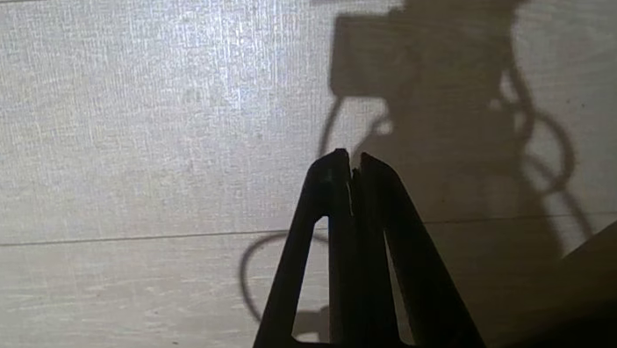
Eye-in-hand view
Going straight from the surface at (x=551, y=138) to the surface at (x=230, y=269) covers 29.3 cm.
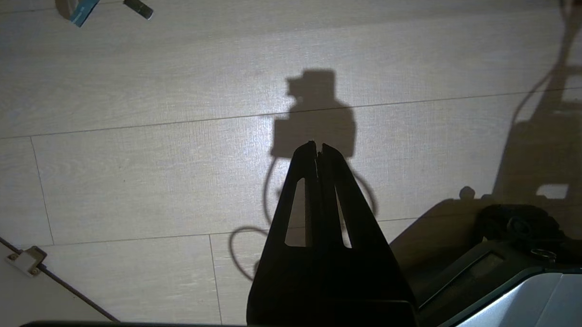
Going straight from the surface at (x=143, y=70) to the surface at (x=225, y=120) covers 15.8 cm.
